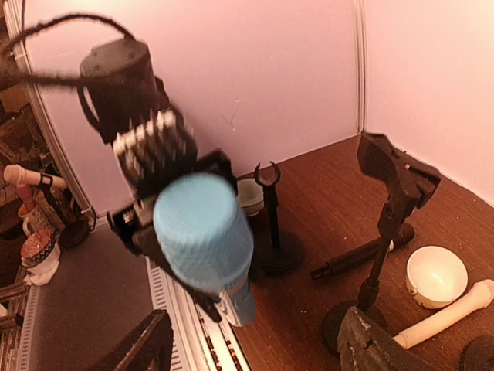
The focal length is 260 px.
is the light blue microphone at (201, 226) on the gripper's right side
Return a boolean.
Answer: false
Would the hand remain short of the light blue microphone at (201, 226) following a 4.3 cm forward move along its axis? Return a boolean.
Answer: false
